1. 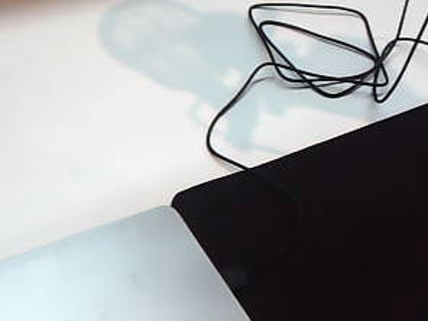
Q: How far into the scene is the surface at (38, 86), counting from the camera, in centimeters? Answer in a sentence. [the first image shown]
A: The distance between the lens and the surface at (38, 86) is 52.9 centimetres.
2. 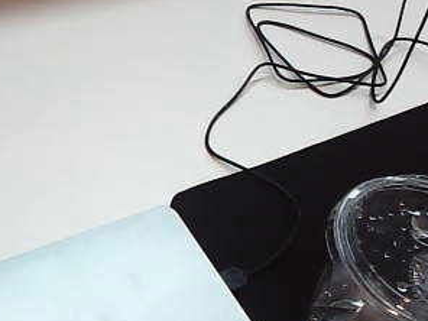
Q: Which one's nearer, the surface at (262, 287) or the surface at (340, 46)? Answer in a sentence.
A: Between the surface at (262, 287) and the surface at (340, 46), the one that comes first in depth is the surface at (262, 287).
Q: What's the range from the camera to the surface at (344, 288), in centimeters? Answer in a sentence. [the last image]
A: The camera sees the surface at (344, 288) at a depth of 34.8 centimetres.
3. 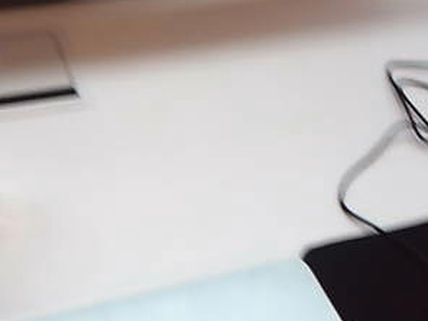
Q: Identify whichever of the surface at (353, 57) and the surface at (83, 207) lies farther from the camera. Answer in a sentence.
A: For the surface at (353, 57) versus the surface at (83, 207), the deeper object is the surface at (353, 57).
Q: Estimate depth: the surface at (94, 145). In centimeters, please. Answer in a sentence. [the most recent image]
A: Along the camera's viewing axis, the surface at (94, 145) is 54.1 centimetres out.
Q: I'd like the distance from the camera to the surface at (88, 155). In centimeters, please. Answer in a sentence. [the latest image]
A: The range from the camera to the surface at (88, 155) is 53.2 centimetres.
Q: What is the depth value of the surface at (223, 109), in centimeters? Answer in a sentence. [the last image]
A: From where the picture was taken, the surface at (223, 109) is about 59.7 centimetres away.
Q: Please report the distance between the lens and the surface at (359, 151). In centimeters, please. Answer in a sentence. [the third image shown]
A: Looking through the camera, the surface at (359, 151) is about 58.5 centimetres away.
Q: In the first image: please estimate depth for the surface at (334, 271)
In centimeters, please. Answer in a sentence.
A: The photo places the surface at (334, 271) at a depth of 46.0 centimetres.
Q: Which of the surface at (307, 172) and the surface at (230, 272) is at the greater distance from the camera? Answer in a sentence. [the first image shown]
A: Of the pair the surface at (307, 172) and the surface at (230, 272), the one farther out is the surface at (307, 172).
